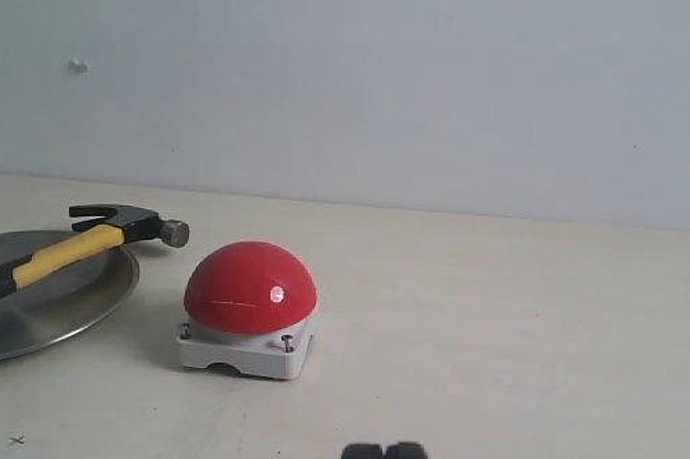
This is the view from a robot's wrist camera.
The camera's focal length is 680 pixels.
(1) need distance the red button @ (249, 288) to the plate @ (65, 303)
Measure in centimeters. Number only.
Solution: 18.7
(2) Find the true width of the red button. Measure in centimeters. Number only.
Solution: 8.7
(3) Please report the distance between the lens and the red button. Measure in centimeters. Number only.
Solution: 44.9
